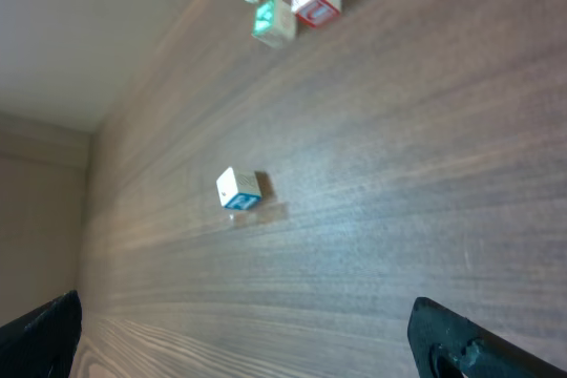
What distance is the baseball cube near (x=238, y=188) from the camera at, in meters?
I'd say 0.320 meters.
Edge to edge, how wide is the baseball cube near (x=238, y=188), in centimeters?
It measures about 4.0 centimeters.
